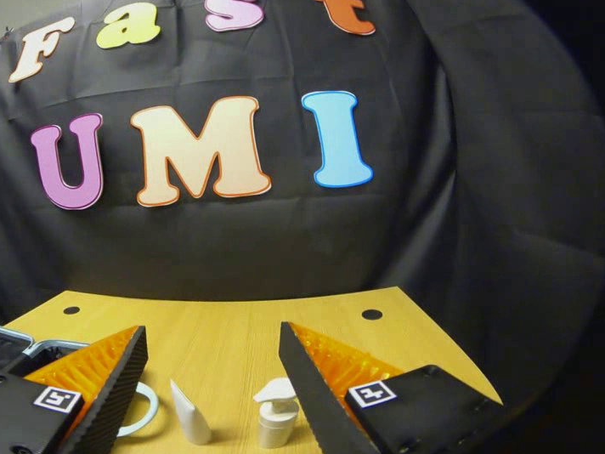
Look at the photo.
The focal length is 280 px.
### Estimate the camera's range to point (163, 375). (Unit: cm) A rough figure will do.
Maybe 43 cm.

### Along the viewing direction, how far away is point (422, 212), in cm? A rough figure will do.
87 cm.

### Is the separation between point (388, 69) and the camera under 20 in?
No.

